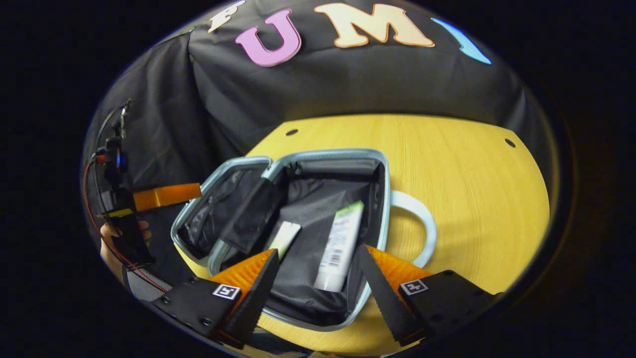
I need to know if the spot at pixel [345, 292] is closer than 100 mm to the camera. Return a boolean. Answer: false
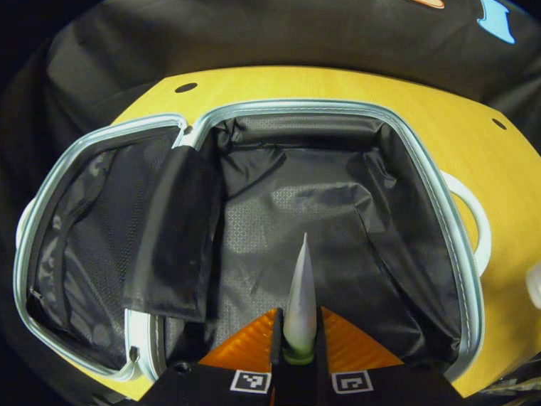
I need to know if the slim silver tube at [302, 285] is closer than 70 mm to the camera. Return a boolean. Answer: false
